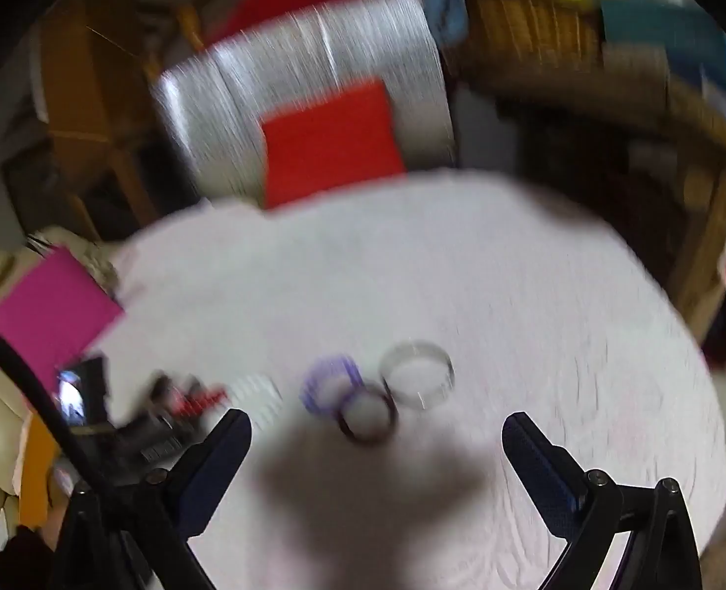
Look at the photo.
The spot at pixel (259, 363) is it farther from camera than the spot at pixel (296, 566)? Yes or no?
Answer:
yes
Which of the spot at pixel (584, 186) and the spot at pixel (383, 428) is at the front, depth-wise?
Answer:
the spot at pixel (383, 428)
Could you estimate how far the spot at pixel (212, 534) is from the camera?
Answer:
171 mm
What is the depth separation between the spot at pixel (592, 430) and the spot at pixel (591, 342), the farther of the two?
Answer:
56 mm
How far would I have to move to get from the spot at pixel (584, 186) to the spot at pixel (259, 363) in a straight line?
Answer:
868 mm
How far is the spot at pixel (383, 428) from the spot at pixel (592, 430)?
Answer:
172 mm
